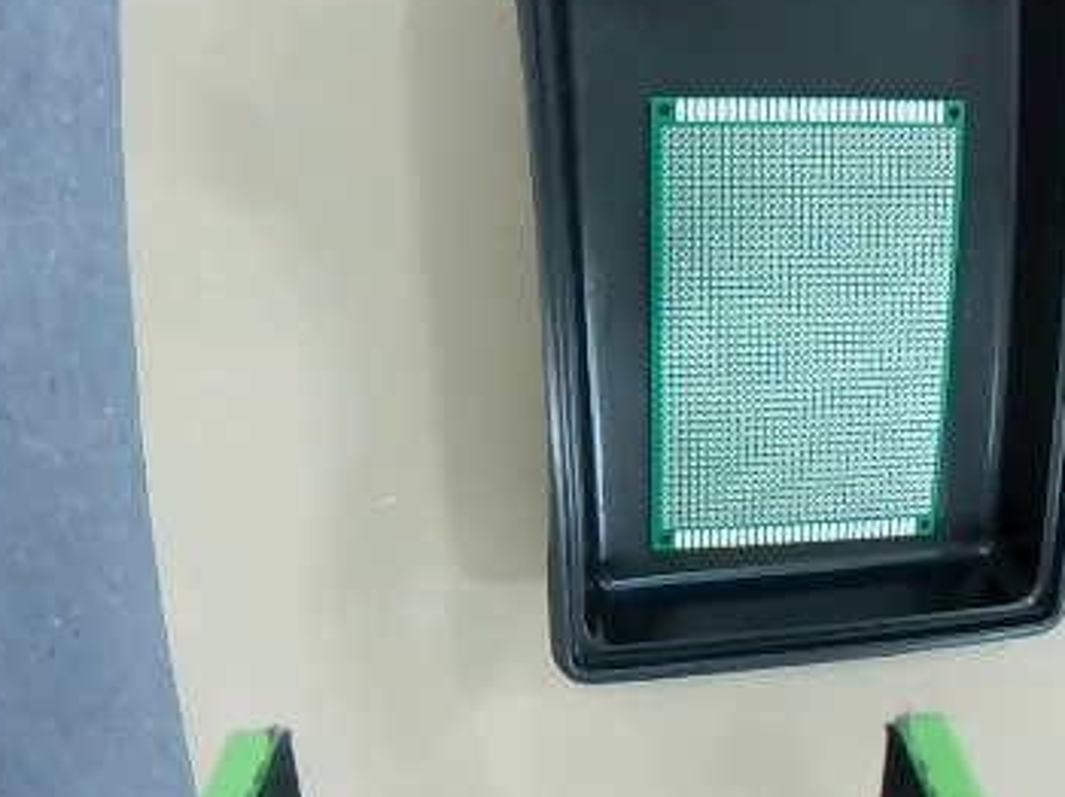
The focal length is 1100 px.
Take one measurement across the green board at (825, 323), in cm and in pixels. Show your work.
Actual size ≈ 7.9 cm
Edge pixels: (652, 323), (950, 323)
Size in the image = 950 - 652 = 298 px
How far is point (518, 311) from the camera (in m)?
0.271
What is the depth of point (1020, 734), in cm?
32.8
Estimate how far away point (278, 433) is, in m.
0.277
